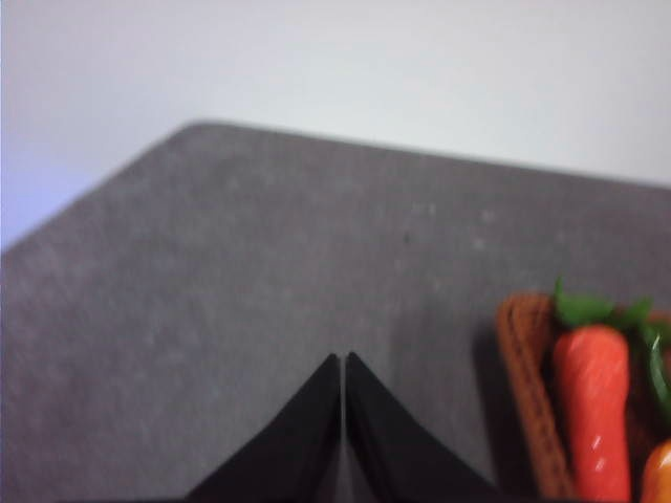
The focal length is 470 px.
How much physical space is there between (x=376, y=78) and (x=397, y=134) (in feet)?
0.30

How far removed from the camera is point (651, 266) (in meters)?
0.51

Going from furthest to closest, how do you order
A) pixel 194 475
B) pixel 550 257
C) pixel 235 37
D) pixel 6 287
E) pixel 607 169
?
pixel 607 169
pixel 235 37
pixel 550 257
pixel 6 287
pixel 194 475

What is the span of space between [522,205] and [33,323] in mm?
537

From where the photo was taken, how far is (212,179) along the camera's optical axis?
57.9 cm

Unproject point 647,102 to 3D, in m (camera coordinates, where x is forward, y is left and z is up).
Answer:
(0.677, -0.422, 0.211)

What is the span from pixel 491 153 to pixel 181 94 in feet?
1.60

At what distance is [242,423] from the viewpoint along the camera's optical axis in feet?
0.96

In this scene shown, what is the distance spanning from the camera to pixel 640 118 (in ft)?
2.26

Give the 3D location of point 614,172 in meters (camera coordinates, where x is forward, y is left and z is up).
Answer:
(0.737, -0.409, 0.121)

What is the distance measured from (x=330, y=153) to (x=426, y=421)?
47.6 centimetres

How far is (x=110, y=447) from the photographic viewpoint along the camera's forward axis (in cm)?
27.1

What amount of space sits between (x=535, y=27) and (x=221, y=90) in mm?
456

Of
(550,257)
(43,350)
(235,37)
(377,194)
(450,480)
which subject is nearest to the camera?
(450,480)

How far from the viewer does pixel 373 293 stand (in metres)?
0.42

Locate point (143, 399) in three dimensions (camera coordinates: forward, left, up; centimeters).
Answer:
(30.1, 13.0, -9.4)

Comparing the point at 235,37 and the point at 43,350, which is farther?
the point at 235,37

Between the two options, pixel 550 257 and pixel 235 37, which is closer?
pixel 550 257

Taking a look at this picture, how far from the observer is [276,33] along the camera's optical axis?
68.2 cm

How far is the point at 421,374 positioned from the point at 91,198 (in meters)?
0.39

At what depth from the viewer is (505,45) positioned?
0.66 m

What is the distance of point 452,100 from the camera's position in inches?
27.72

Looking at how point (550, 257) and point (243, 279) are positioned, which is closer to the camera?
point (243, 279)
